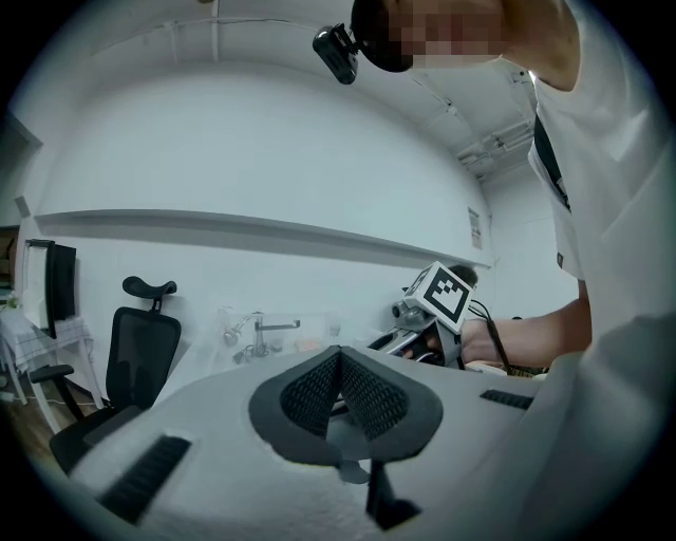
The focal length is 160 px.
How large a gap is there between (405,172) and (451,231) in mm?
753

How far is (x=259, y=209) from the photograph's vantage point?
2.564ft

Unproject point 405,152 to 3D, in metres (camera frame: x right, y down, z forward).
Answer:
(0.628, -1.089, 1.233)

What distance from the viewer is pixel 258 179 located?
2.560ft

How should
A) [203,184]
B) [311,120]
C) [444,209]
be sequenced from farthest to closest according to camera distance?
[444,209] > [311,120] > [203,184]

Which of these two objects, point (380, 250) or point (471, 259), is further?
point (471, 259)

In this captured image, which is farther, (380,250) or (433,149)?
(433,149)

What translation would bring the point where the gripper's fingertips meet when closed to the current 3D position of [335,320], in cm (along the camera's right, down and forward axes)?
(-1.7, 15.5, 52.4)

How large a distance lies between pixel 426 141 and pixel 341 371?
225.1cm

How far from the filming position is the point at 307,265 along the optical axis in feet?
3.359

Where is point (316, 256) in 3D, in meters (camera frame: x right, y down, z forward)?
(-0.140, -0.088, 1.047)

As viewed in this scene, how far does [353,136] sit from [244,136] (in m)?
0.786

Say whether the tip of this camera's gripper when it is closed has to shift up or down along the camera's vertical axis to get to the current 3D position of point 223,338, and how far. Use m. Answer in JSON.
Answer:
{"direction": "down", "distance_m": 0.190}

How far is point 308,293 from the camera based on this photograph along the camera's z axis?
3.337ft

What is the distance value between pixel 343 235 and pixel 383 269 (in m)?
0.448

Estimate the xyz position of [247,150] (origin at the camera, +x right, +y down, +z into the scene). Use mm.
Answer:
(-535, -711, 752)

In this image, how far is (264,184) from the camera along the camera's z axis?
794 millimetres

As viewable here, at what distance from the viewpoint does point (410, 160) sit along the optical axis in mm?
1249

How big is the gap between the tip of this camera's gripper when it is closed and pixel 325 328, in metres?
0.565

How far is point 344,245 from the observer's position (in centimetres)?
112.6

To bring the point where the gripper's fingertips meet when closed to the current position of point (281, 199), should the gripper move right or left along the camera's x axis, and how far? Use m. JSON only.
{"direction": "left", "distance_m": 0.321}

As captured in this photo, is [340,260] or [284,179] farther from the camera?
[340,260]

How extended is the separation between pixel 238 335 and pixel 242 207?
2.080 ft

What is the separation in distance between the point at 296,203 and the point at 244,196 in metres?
0.289

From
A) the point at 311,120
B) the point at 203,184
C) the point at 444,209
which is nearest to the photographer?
the point at 203,184

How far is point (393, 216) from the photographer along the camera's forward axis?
1.114 metres

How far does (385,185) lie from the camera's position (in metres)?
1.107
